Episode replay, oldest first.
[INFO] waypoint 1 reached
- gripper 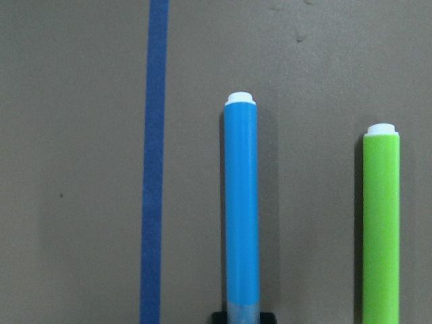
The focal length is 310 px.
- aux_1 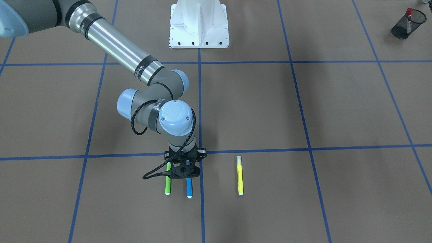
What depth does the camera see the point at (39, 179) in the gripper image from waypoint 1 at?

160 mm

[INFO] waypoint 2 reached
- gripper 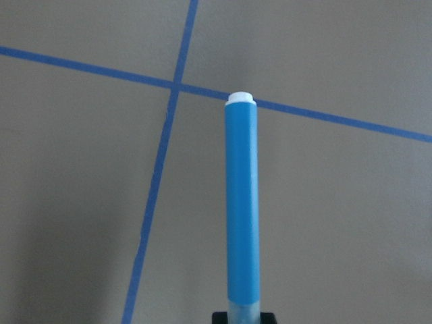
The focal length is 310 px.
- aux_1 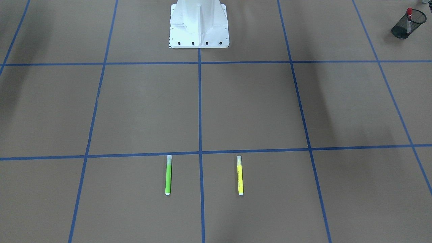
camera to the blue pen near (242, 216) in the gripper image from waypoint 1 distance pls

143 mm

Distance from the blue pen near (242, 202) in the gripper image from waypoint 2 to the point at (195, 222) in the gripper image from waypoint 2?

230 mm

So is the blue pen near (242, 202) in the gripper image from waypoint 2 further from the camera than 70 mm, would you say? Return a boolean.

true

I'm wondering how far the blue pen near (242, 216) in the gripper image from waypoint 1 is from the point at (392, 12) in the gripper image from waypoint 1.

133 mm

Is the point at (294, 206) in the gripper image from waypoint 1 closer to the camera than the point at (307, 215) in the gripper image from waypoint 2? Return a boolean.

true

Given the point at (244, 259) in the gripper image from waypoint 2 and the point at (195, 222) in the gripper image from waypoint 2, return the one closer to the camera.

the point at (244, 259) in the gripper image from waypoint 2

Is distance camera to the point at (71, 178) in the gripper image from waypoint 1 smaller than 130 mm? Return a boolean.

false

